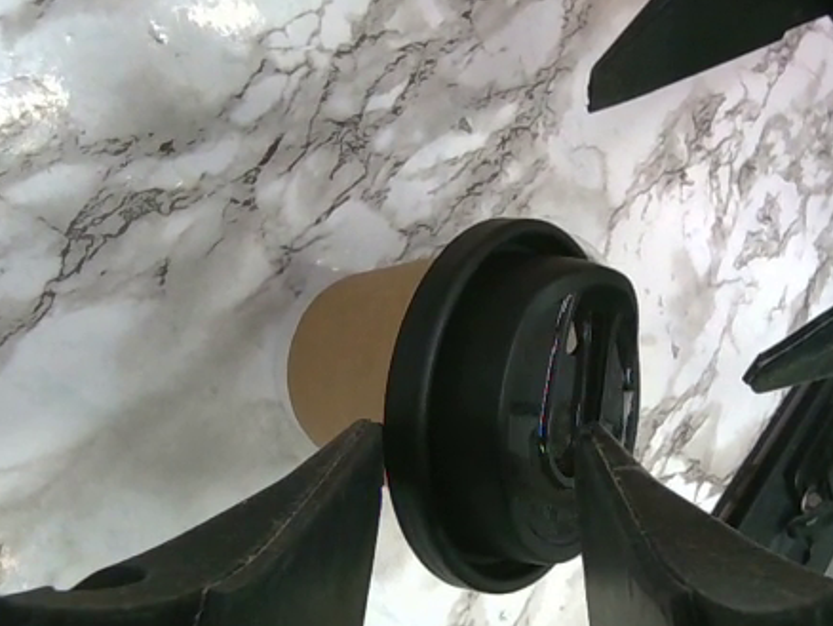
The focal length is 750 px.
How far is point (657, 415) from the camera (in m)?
0.404
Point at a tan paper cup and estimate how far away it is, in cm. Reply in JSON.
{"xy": [345, 335], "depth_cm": 21.3}
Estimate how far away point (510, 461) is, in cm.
14.6
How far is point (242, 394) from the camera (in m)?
0.237
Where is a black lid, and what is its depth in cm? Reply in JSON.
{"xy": [518, 335], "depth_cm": 14.8}
